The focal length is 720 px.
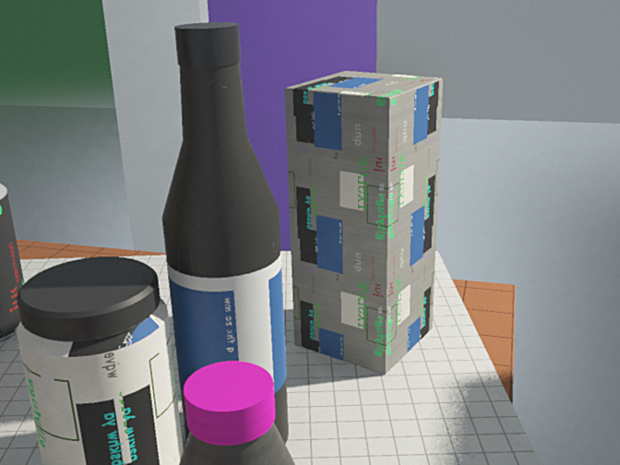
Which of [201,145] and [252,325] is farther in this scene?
[252,325]

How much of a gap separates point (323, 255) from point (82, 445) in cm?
19.6

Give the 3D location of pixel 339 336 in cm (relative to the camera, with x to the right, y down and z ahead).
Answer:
(2.0, 7.0, 48.5)

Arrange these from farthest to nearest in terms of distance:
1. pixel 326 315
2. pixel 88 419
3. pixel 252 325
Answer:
pixel 326 315
pixel 252 325
pixel 88 419

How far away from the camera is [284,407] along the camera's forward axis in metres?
0.402

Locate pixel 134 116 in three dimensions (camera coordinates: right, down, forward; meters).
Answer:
(-0.542, -0.357, 2.203)

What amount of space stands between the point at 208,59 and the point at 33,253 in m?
0.433

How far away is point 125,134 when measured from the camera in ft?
7.327

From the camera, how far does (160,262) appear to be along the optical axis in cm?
65.5

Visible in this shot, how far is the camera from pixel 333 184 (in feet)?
1.468

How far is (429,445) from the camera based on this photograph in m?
0.407

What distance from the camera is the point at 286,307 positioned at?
566 millimetres

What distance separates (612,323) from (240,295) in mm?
2107

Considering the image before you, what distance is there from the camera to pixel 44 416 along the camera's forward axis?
1.112 feet

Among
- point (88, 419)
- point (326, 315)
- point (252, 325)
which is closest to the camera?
point (88, 419)

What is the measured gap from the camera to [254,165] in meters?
0.352

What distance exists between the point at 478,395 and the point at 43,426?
0.257 meters

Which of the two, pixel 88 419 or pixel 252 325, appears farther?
pixel 252 325

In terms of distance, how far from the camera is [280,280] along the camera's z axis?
1.236 ft

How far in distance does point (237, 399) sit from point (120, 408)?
12.5cm

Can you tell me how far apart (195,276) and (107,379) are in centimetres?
6.3

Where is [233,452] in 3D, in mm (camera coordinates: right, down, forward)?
(-25, 72, 234)
